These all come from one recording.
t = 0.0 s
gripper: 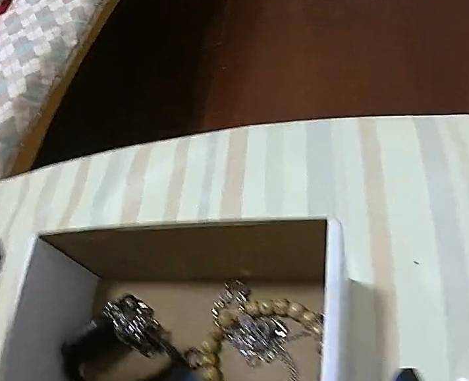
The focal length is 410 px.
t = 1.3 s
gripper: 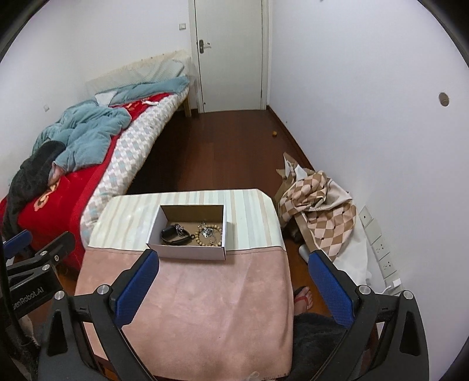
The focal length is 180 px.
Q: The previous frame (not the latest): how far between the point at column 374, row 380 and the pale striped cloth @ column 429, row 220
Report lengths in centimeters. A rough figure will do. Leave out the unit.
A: 10
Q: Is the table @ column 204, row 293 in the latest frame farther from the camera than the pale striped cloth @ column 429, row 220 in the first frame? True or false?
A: True.
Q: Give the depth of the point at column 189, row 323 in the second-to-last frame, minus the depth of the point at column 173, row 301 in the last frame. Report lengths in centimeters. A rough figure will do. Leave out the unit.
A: -11
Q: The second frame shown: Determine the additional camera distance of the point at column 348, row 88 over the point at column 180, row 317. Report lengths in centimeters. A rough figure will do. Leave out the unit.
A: 33
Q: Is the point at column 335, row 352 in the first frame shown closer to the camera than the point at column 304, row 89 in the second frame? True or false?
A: True.
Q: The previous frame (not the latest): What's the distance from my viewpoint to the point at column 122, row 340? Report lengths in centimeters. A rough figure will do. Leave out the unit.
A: 22
